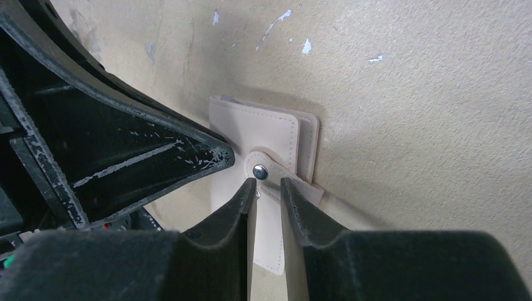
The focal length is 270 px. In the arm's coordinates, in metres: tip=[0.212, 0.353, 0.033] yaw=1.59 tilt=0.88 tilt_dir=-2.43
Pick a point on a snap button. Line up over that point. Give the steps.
Snap button: at (260, 170)
Where the gripper would land: (276, 179)
Gap right in the picture ≈ -0.010 m
Gap up in the picture ≈ 0.003 m
Picture right, in the arm's axes = (cos(yaw), sin(yaw)) = (cos(1.59), sin(1.59)) = (-0.019, 1.000)
Picture up, in the arm's axes = (-sin(yaw), cos(yaw)) = (-1.000, -0.019)
Move = gap right × picture right + gap up × picture up = -0.010 × (-0.019, 1.000) + 0.003 × (-1.000, -0.019) = (-0.003, -0.010) m
Target = tip + move = (0.212, 0.353) + (-0.003, -0.010) = (0.209, 0.343) m
Length of the move = √((-0.003)² + (-0.010)²) = 0.010 m
Already lined up (within 0.02 m)? 0.010 < 0.02, so yes
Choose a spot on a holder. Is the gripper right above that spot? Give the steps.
Holder: at (263, 125)
Where the gripper would land: (276, 179)
Gap right in the picture ≈ -0.009 m
Gap up in the picture ≈ 0.029 m
Picture right, in the arm's axes = (cos(yaw), sin(yaw)) = (cos(1.59), sin(1.59)) = (-0.019, 1.000)
Picture up, in the arm's axes = (-sin(yaw), cos(yaw)) = (-1.000, -0.019)
Move = gap right × picture right + gap up × picture up = -0.009 × (-0.019, 1.000) + 0.029 × (-1.000, -0.019) = (-0.029, -0.010) m
Target = tip + move = (0.212, 0.353) + (-0.029, -0.010) = (0.183, 0.343) m
Length of the move = √((-0.029)² + (-0.010)²) = 0.031 m
Lined up (within 0.02 m)? 0.031 ≥ 0.02, so no
